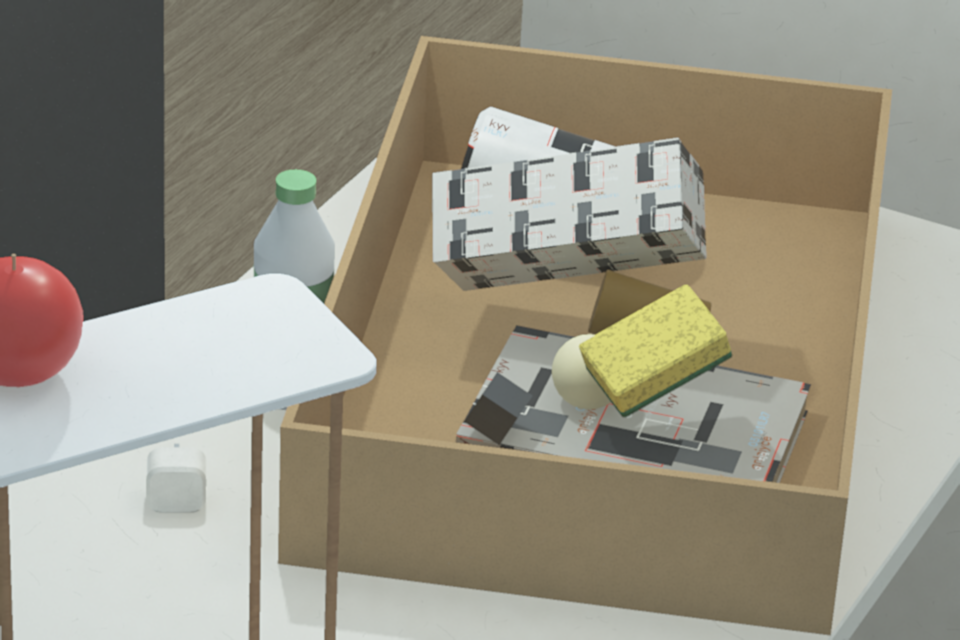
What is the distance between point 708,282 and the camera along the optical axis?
2835mm

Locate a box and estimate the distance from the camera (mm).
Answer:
(569, 215), 2632 mm

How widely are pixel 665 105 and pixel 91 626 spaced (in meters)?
0.769

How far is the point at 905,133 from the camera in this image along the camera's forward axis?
121.54 inches

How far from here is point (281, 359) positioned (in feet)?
7.046

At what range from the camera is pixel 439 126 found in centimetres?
296.1

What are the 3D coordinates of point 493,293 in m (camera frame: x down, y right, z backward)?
(-0.022, 0.011, -2.805)

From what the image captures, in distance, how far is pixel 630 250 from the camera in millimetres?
2640

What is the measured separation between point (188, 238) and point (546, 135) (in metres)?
1.800

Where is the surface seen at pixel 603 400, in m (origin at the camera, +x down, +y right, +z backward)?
(0.061, 0.093, -2.601)

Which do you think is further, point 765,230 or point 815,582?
point 765,230

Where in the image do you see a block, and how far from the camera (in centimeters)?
[498,408], 256.1 centimeters

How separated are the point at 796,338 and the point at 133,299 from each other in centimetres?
83.3

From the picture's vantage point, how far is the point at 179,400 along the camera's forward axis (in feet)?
6.903

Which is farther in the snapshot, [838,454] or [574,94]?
[574,94]

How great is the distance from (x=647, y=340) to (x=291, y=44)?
252.4cm

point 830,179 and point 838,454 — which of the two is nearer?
point 838,454

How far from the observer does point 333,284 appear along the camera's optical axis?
8.482 feet

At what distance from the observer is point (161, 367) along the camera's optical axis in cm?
213.4
